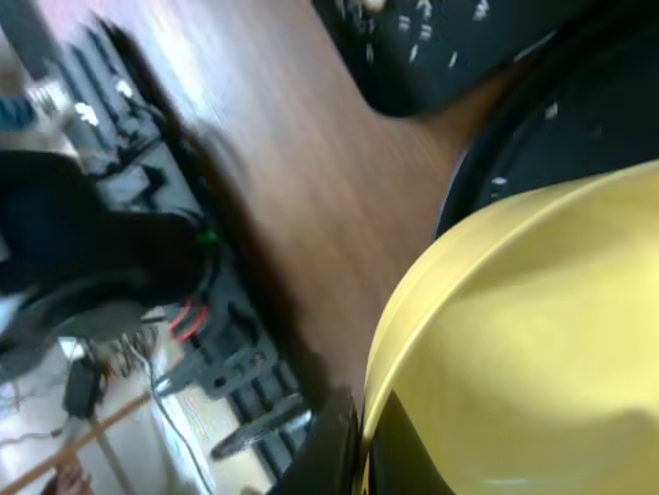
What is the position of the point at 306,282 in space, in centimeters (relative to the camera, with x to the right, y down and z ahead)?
(-1.6, 2.5, 31.8)

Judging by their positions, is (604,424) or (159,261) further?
(159,261)

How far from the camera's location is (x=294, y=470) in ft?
0.200

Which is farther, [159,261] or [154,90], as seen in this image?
[154,90]

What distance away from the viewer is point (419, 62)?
279mm

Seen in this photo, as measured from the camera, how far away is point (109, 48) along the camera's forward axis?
0.358 m

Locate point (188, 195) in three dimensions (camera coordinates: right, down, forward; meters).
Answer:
(-0.099, -0.036, 0.322)

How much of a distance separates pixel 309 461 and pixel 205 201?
288 millimetres

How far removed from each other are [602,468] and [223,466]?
283mm

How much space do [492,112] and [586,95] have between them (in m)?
0.053

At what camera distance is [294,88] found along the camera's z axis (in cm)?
31.5

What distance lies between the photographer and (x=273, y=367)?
1.032 ft

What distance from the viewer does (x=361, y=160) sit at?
299mm

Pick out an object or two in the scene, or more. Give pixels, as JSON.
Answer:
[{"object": "yellow bowl", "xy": [580, 330]}]

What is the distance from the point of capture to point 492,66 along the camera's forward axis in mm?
262

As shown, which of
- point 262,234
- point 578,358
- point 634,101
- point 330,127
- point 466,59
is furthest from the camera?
point 262,234

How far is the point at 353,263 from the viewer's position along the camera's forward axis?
0.998 feet

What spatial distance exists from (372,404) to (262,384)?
0.258 metres
